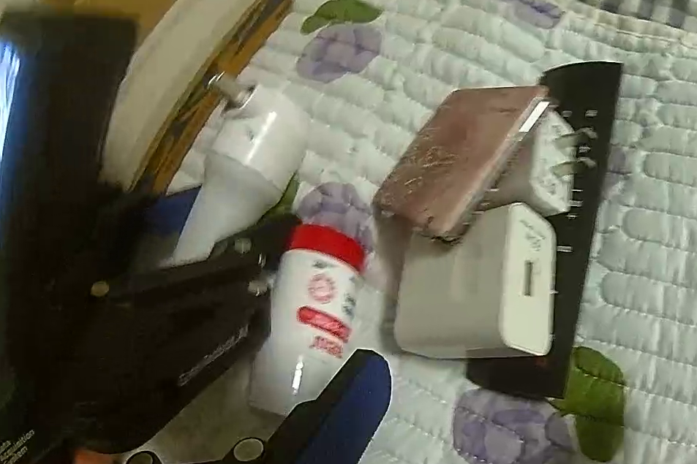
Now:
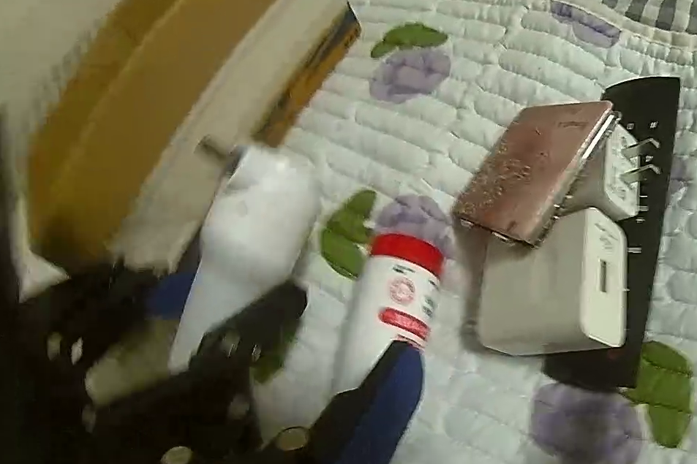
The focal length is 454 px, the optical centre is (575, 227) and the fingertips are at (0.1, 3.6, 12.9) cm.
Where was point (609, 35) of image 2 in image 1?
[551, 15]
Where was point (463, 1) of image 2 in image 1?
out of view
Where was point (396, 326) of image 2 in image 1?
[315, 326]
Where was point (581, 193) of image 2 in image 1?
[506, 186]
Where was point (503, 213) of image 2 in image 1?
[424, 205]
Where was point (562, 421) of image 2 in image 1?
[486, 431]
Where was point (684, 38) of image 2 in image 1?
[631, 22]
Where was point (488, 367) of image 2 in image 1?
[407, 370]
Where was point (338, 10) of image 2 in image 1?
out of view
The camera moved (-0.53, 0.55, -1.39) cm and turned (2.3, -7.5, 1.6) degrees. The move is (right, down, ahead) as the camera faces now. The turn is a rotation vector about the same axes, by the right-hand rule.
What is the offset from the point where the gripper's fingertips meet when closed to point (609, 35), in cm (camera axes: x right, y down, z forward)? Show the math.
Same point in image 1: (551, 15)
Lens distortion: too large to triangulate
Depth: about 24.1 cm
Right of the camera: about 2.0 cm
Down from the camera: about -10.9 cm
From the fingertips = (right, down, depth) - fingertips = (2.0, -10.9, 24.1) - (0.1, 3.6, 12.9) = (1.9, -14.5, 11.2) cm
Would closing now pinch that exact spot? no
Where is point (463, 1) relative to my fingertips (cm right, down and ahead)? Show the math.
Same point in image 1: out of view, so can't triangulate
Depth: about 25.6 cm
Right of the camera: about -7.1 cm
Down from the camera: about -14.4 cm
From the fingertips = (right, down, depth) - fingertips = (-7.1, -14.4, 25.6) - (0.1, 3.6, 12.9) = (-7.2, -18.0, 12.7) cm
Would closing now pinch that exact spot? no
